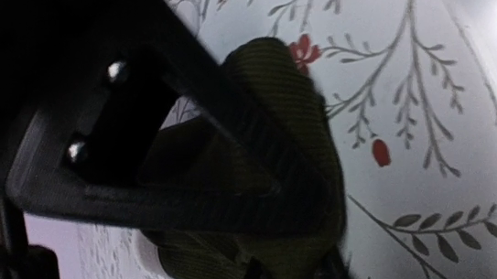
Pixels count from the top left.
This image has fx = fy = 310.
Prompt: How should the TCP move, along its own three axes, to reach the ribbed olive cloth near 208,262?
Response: 38 mm to the left, 35 mm down and 21 mm forward

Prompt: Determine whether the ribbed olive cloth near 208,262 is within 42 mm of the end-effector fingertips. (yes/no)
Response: no

